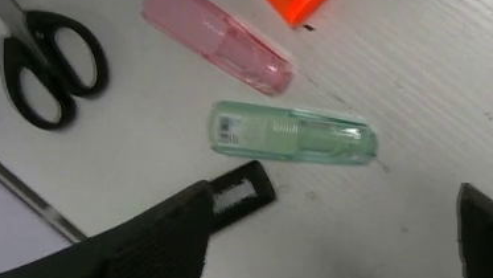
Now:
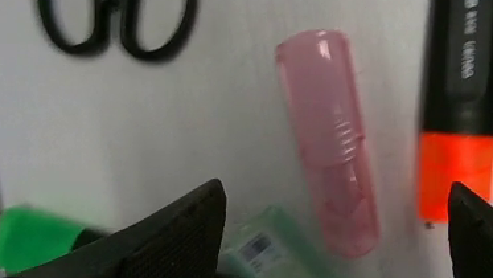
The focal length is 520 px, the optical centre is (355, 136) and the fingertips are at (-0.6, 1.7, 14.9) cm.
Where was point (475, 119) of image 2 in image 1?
out of view
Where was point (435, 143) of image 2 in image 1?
out of view
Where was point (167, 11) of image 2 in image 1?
[84, 58]
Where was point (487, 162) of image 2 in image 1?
out of view
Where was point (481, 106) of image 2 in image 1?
out of view
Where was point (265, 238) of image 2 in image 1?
[224, 118]
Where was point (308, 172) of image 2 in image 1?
[218, 63]
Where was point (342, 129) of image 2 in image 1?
[209, 21]
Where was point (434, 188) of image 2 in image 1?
[282, 1]
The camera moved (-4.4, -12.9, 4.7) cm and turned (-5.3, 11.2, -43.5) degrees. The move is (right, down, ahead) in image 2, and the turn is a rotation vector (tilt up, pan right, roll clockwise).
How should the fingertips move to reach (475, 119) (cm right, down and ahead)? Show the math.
In image 1: out of view, so can't triangulate
Depth by eye ≈ 18.0 cm
Right of the camera = (x - centre x) × depth / focal length = (475 - 355) × 18.0 / 520 = 4.2 cm
Down from the camera = (y - centre y) × depth / focal length = (119 - 136) × 18.0 / 520 = -0.6 cm
From the fingertips = (right, down, depth) - fingertips = (4.2, -0.6, 18.0) - (-0.6, 1.7, 14.9) = (4.8, -2.3, 3.1) cm
Is that point where the fingertips would close? no
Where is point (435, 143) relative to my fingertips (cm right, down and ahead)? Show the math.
In image 1: out of view, so can't triangulate
Depth by eye ≈ 18.3 cm
Right of the camera = (x - centre x) × depth / focal length = (435 - 355) × 18.3 / 520 = 2.8 cm
Down from the camera = (y - centre y) × depth / focal length = (143 - 136) × 18.3 / 520 = 0.2 cm
From the fingertips = (right, down, depth) - fingertips = (2.8, 0.2, 18.3) - (-0.6, 1.7, 14.9) = (3.4, -1.5, 3.4) cm
Is that point where the fingertips would close? no
